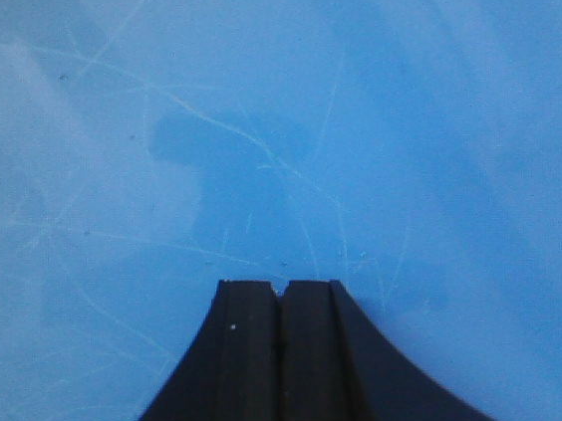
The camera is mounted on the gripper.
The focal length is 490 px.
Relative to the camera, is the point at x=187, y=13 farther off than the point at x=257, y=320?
yes

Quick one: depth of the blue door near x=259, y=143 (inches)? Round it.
5

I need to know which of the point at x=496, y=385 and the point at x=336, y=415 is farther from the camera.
point at x=496, y=385

